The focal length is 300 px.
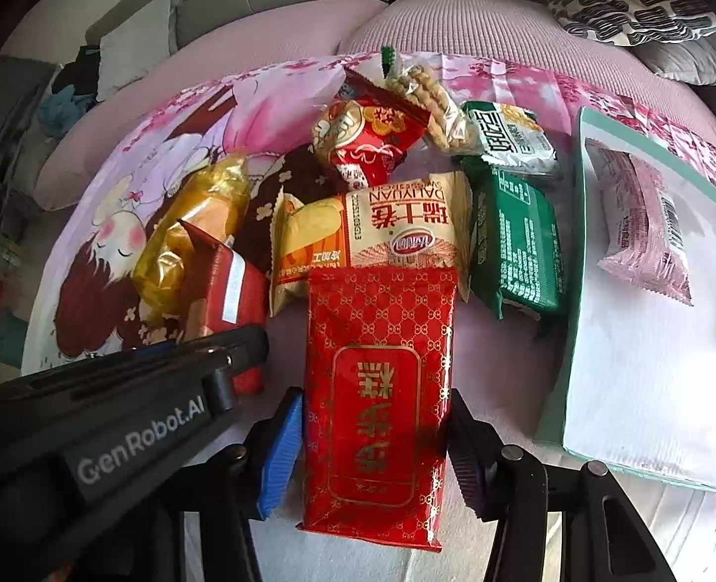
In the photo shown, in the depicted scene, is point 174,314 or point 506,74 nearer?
point 174,314

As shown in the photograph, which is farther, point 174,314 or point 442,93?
point 174,314

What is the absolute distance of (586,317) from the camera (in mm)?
121

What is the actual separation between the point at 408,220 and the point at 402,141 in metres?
0.043

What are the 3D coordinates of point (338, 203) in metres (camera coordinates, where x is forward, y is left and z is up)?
(0.137, 0.009, 0.041)

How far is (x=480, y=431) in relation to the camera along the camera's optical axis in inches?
3.14

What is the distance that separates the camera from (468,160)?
141 mm

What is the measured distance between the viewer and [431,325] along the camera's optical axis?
10.0cm

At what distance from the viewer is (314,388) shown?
0.105 metres

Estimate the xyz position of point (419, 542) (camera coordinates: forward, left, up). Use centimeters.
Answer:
(7.9, -2.1, -8.8)

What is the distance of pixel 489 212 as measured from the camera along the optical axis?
0.393 ft

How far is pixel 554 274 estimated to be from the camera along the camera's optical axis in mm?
111

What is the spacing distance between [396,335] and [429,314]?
0.53 inches

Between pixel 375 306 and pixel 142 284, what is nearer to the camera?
pixel 375 306

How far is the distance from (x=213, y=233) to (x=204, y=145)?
0.491 feet

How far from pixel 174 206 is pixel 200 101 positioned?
26.7cm

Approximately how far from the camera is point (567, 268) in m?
0.119
